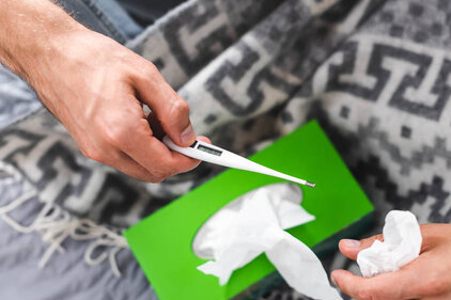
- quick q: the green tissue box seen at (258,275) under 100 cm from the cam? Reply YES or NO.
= YES
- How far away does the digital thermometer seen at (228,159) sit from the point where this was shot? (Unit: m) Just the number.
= 0.537
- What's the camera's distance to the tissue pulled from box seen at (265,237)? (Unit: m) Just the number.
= 0.598
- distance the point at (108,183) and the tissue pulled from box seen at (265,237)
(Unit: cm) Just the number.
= 23.2
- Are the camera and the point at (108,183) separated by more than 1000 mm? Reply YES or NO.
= NO
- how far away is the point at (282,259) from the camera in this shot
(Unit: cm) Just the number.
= 60.3
